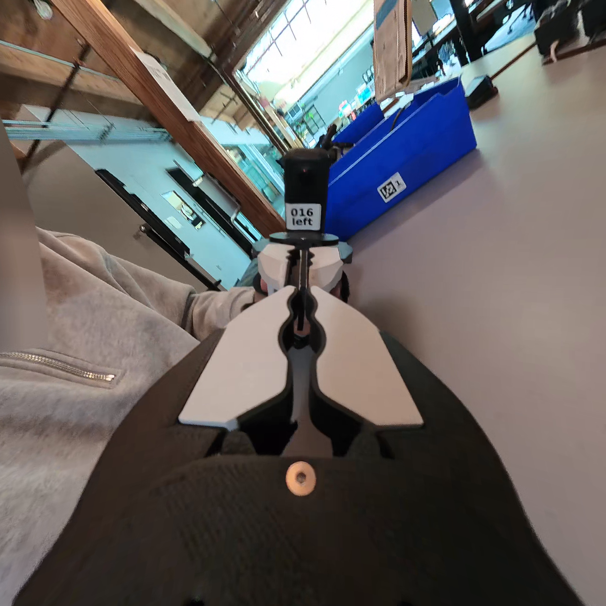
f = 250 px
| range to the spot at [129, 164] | 4.103 m |
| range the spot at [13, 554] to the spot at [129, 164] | 5.314 m |
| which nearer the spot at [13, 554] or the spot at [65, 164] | The spot at [13, 554] |
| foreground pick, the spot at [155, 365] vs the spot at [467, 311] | The spot at [467, 311] |
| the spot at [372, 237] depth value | 0.424 m |
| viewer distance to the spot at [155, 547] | 0.042 m |
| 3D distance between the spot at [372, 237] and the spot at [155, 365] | 0.359 m |
